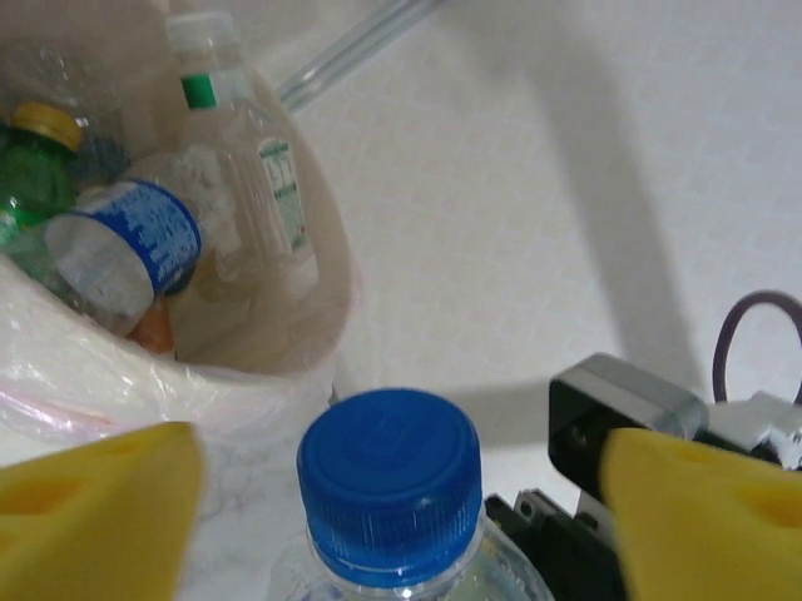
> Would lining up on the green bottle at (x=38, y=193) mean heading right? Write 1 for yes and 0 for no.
0
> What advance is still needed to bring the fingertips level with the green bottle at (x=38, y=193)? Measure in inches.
approx. 6.5 in
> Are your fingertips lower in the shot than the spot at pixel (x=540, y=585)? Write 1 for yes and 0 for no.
0
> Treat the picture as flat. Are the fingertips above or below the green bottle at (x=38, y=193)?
below
